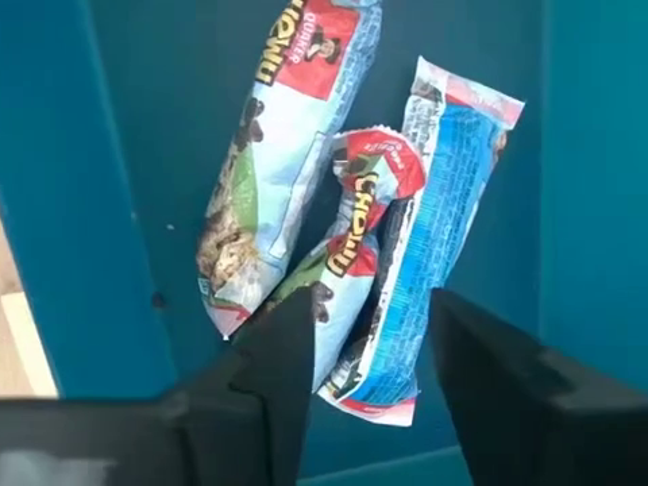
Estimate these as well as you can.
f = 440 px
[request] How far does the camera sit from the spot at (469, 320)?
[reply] 8.2 centimetres
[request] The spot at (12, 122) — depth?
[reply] 10.1 centimetres
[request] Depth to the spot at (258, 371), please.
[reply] 6.6 centimetres
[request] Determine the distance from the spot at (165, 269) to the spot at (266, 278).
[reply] 4.9 centimetres
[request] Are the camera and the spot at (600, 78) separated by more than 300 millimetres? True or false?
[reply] false
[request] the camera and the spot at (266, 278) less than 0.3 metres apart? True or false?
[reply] true
